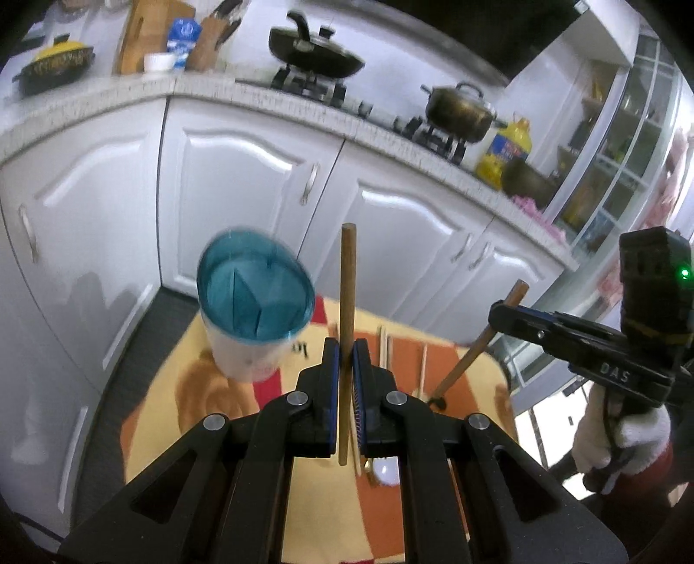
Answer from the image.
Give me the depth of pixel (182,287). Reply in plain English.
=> About 81.5 centimeters from the camera.
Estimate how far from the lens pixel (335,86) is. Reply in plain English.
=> 66.7 centimeters, roughly.
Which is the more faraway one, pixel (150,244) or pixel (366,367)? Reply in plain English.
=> Pixel (150,244) is farther.
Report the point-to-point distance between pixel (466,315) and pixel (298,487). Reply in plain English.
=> Looks like 84.2 centimeters.
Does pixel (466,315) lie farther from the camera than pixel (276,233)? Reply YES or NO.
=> YES
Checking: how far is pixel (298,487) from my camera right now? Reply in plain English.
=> It's 22.2 centimeters away.
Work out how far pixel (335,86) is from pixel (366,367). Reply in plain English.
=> Approximately 86.1 centimeters.
